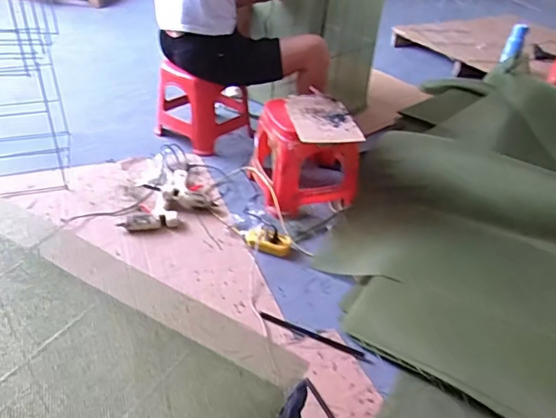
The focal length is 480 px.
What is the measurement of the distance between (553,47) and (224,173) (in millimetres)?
1928

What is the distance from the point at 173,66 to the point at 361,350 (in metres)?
1.18

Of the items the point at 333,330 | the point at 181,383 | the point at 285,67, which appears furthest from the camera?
the point at 285,67

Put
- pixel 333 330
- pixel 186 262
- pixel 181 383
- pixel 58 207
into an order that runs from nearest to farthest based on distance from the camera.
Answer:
pixel 181 383 → pixel 333 330 → pixel 186 262 → pixel 58 207

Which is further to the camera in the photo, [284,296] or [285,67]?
[285,67]

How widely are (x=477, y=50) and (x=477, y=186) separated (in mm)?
1277

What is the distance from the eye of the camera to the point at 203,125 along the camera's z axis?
169.3 centimetres

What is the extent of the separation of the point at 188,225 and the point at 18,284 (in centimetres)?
96.2

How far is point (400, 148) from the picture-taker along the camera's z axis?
1525 mm

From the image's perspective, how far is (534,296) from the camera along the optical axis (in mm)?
1115

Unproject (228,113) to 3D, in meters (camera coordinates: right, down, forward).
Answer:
(-0.196, -0.375, 1.881)

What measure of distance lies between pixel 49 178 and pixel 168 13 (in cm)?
68.7

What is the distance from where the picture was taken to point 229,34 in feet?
5.15

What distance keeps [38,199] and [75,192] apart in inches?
4.37

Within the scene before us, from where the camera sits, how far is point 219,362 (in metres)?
0.39

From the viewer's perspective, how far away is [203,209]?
1.46 metres

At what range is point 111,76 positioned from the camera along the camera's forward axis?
8.229 feet

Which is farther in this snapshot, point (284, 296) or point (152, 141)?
point (152, 141)

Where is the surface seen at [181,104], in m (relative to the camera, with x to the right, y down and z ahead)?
(-0.354, -0.383, 1.761)

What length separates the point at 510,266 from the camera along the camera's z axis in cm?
119.2

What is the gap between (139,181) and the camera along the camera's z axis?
1.56 meters

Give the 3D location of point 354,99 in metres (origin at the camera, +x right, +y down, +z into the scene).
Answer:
(0.334, -0.478, 2.088)

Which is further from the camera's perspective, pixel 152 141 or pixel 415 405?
pixel 152 141
